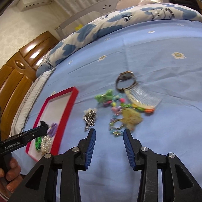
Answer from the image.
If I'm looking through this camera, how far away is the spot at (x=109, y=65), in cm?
about 34.9 cm

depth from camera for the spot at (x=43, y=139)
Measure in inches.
about 10.6 in

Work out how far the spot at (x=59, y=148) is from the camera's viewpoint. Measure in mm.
about 224 mm

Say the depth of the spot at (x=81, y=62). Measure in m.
about 0.533 m

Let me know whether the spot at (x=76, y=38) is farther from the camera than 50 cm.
yes

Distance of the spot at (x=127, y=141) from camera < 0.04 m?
no

